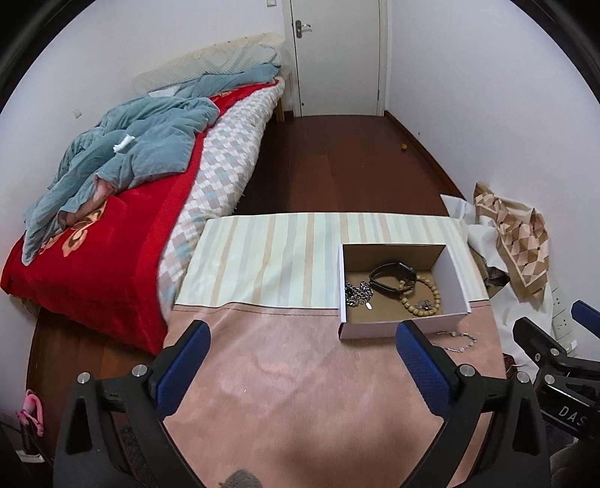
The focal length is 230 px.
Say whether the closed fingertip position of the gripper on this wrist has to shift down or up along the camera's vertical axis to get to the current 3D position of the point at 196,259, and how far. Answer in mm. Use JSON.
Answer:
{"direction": "up", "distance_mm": 25}

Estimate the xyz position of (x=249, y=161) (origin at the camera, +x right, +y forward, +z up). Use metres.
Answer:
(-0.166, 0.675, 0.296)

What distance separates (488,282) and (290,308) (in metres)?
0.707

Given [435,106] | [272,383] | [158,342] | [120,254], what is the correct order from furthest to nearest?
[435,106] → [158,342] → [120,254] → [272,383]

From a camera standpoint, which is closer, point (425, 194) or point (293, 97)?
point (425, 194)

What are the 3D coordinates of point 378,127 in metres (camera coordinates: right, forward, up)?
(0.709, 1.792, 1.167)

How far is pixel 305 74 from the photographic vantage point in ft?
5.433

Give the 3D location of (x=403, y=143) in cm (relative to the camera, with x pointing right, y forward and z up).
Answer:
(78.7, 150.2, 85.5)

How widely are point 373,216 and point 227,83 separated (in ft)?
5.469

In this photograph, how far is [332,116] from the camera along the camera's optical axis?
1.991 m

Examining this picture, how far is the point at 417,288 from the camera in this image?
345mm

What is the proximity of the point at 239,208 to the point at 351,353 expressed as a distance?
1.046 metres

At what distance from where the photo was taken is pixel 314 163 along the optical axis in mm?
1417

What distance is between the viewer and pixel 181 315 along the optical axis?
0.344 m

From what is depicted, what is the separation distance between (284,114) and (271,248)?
211.7 centimetres

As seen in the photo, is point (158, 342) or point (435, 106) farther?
point (435, 106)

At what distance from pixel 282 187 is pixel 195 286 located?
1.000m

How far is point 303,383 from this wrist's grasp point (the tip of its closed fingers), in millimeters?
199

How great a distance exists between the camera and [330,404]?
25.4cm

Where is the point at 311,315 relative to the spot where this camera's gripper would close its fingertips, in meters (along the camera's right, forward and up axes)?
(0.015, 0.206, -0.056)

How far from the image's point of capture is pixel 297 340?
0.314 metres

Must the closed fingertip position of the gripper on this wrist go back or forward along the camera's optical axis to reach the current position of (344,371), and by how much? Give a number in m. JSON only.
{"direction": "forward", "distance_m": 0.150}

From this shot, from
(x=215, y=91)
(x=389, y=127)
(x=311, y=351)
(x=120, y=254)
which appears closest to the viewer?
(x=311, y=351)

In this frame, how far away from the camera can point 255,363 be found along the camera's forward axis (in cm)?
29.5

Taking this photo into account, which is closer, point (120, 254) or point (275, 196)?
point (120, 254)

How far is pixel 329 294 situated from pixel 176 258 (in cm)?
28.8

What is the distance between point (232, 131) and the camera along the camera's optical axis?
0.738 meters
